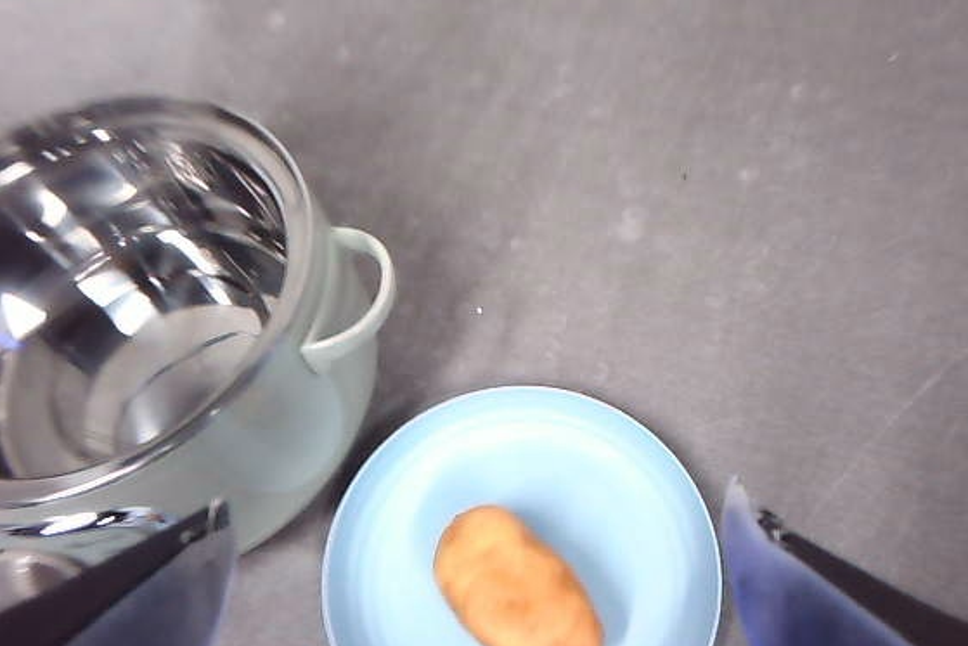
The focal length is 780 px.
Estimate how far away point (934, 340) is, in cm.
44.7
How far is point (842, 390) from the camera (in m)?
0.439
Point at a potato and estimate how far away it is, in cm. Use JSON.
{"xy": [518, 593], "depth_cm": 35.4}
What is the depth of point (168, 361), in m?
0.488
